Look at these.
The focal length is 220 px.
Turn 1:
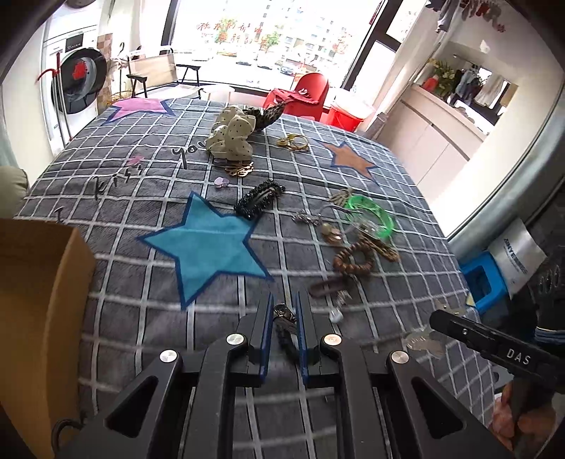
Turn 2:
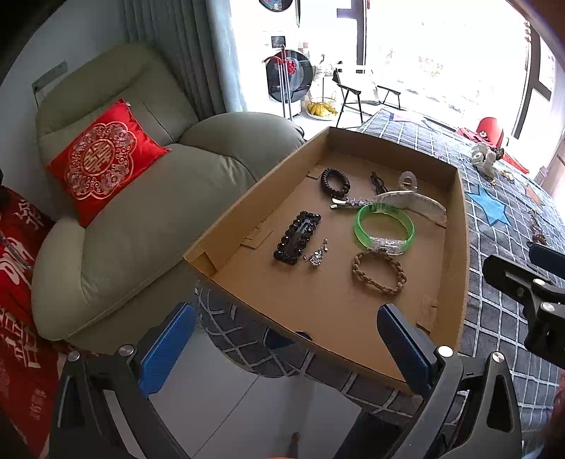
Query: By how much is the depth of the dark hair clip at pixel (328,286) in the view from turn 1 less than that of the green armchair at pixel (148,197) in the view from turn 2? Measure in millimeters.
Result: 268 mm.
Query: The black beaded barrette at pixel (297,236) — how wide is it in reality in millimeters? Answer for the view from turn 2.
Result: Around 30 mm.
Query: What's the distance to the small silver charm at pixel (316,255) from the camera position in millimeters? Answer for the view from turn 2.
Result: Around 230 mm.
